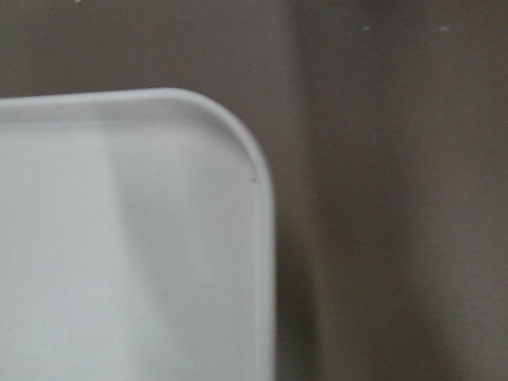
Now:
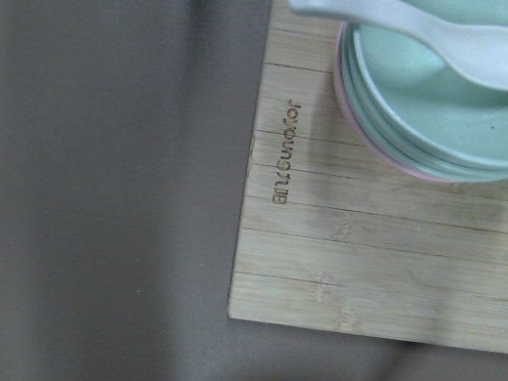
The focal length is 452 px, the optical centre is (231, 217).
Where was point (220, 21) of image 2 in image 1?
out of view
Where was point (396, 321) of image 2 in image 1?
out of view
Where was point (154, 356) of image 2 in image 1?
out of view
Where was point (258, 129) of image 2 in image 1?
out of view
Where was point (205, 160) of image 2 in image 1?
out of view
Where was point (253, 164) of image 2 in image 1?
out of view
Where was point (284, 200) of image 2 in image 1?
out of view
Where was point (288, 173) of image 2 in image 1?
out of view
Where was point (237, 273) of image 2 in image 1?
out of view
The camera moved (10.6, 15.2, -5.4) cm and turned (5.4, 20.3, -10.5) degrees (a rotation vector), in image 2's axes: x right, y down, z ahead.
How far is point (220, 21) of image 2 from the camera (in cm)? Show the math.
In image 1: out of view, so can't triangulate
Depth by eye ≈ 31.7 cm
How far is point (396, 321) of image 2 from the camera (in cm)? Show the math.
In image 1: out of view, so can't triangulate
Depth by eye ≈ 32.0 cm
